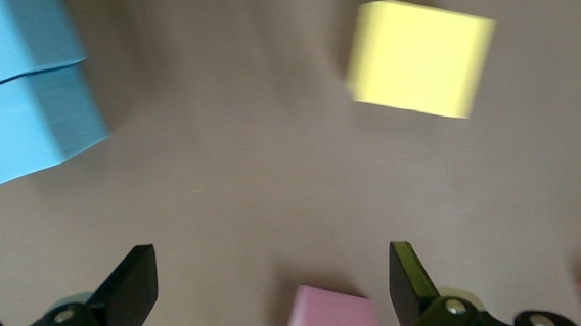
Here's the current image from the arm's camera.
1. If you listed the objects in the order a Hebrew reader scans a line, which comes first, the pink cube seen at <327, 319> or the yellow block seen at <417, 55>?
the yellow block
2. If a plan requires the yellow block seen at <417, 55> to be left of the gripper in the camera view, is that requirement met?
no
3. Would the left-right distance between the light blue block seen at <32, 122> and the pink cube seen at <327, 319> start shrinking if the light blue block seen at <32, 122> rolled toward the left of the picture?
no
